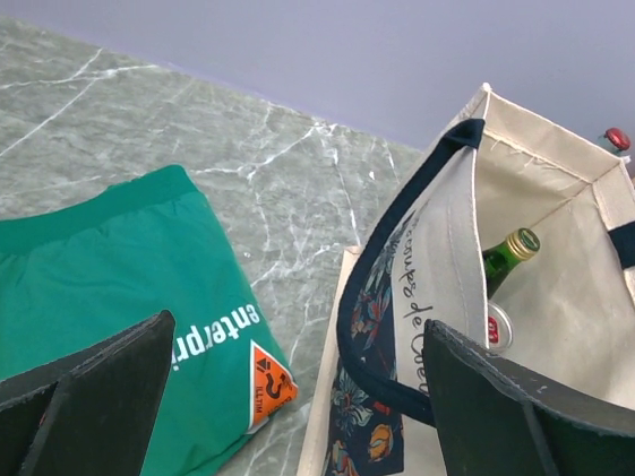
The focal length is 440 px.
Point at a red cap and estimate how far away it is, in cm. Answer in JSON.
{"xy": [616, 136], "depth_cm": 45.1}
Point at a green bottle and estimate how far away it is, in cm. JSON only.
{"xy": [521, 245], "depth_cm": 39.1}
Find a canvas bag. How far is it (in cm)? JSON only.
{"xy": [595, 322], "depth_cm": 35.3}
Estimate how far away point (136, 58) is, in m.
0.583
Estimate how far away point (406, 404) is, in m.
0.239
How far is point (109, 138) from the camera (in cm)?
50.1
